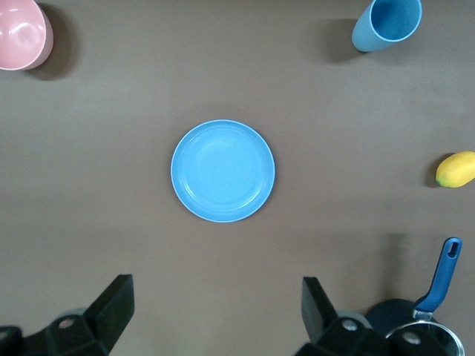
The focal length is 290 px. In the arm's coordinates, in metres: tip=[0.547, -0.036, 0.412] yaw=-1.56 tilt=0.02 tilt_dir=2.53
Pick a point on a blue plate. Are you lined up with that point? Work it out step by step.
Blue plate: at (223, 168)
Where the gripper would land: (234, 181)
Offset right in the image: about -0.022 m
Offset up in the image: about 0.026 m
Image right, in the arm's axes = (cos(yaw), sin(yaw)) = (cos(-1.56), sin(-1.56)) = (0.011, -1.000)
Image up, in the arm's axes = (-sin(yaw), cos(yaw)) = (1.000, 0.011)
Move = offset right * image right + offset up * image up = -0.022 * (0.011, -1.000) + 0.026 * (1.000, 0.011) = (0.026, 0.022) m
New position = tip + move = (0.547, -0.036) + (0.026, 0.022) = (0.573, -0.014) m
Length of the move = sqrt(0.026^2 + 0.022^2) = 0.034 m
Lined up (within 0.02 m)? 0.034 >= 0.02, so no
